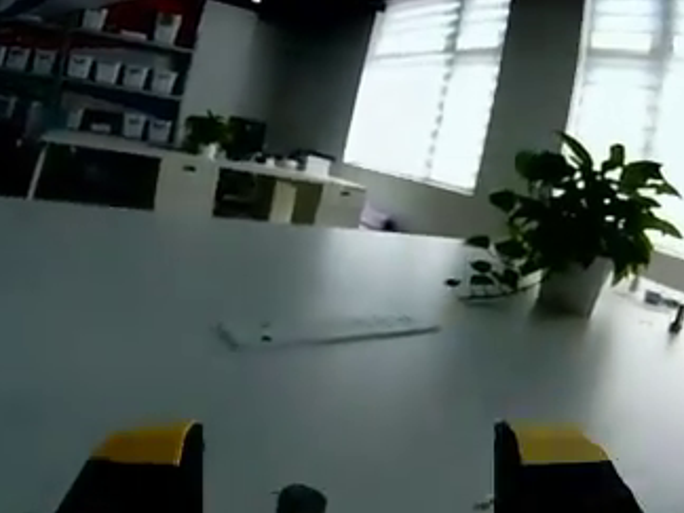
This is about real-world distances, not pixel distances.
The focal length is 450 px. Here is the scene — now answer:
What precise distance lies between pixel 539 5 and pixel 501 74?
61.8 cm

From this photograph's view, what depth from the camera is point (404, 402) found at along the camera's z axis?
0.381 m

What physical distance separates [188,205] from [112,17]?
3.417 m

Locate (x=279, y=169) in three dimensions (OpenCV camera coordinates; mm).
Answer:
(-496, -687, 3498)

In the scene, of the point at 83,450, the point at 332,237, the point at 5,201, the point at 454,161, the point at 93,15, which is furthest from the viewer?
the point at 93,15

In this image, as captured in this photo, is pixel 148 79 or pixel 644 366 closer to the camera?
pixel 644 366

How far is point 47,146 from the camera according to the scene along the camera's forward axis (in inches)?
95.17

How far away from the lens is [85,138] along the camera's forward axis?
9.741 ft

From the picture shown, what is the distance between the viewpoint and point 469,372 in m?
0.469

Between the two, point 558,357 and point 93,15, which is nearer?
point 558,357

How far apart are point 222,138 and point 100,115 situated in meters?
2.226

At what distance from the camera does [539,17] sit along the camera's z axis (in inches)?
103.11

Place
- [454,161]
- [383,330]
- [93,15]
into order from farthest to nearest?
[93,15] > [454,161] > [383,330]

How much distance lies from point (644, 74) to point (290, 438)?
111.44 inches

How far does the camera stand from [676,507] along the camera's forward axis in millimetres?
245

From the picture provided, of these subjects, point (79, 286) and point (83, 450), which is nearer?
point (83, 450)

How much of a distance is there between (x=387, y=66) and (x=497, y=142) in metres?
1.718

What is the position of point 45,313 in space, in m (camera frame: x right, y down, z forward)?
(-0.285, 0.058, 0.360)

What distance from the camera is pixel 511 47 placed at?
282.5 centimetres

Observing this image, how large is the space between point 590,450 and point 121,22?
5834 mm

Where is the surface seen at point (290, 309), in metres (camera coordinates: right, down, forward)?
(-0.064, 0.066, 0.551)

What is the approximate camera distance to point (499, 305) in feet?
2.556

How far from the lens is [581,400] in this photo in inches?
17.20
